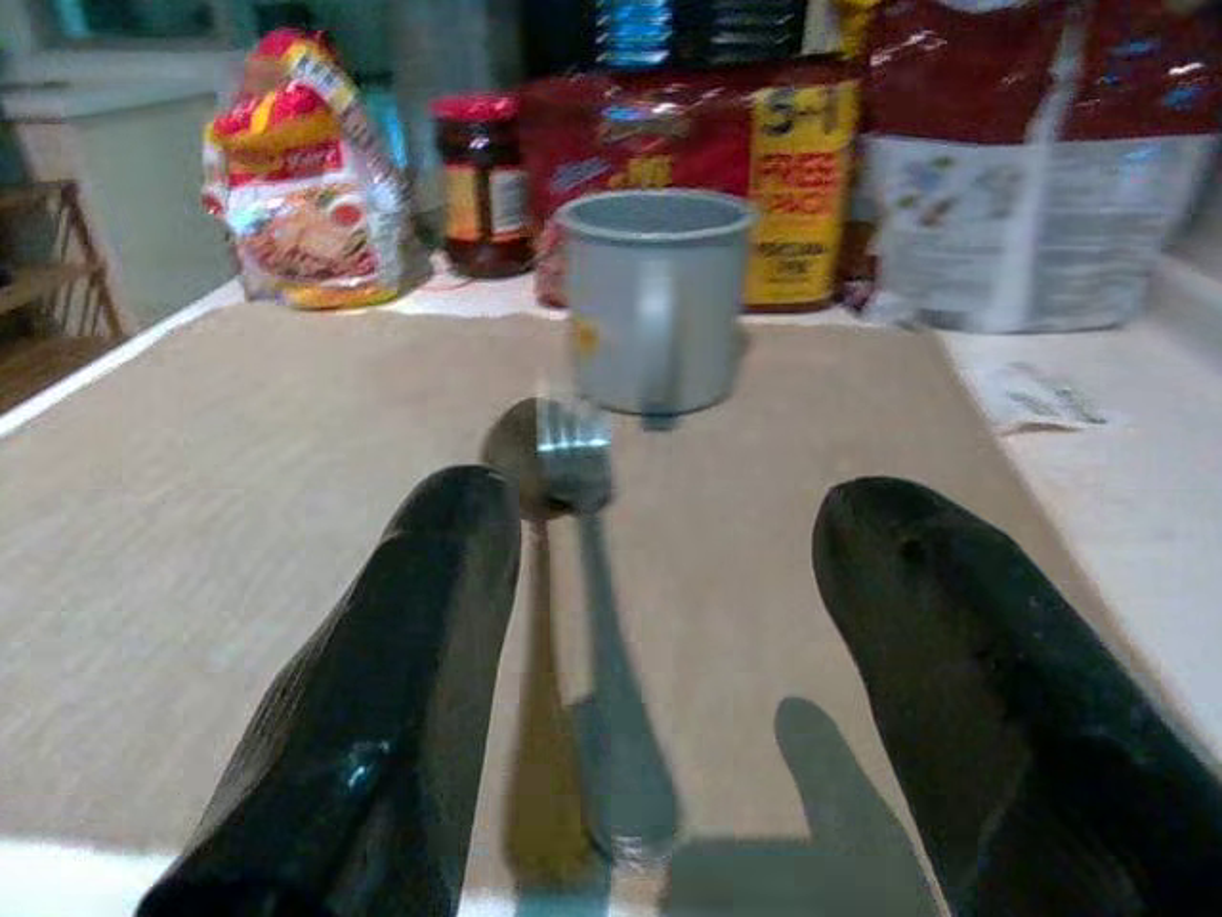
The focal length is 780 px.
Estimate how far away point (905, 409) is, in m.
0.330
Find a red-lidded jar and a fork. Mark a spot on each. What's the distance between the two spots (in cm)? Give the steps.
Red-lidded jar: at (478, 125), depth ≈ 45.8 cm
Fork: at (625, 774), depth ≈ 17.6 cm
Difference in the image plane ≈ 27.9 cm
Depth difference = 45.8 − 17.6 = 28.2 cm
Total distance = √(difference in the image plane² + depth difference²) = √(27.9² + 28.2²) = 39.7 cm
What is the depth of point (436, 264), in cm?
51.3
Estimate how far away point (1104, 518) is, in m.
0.263
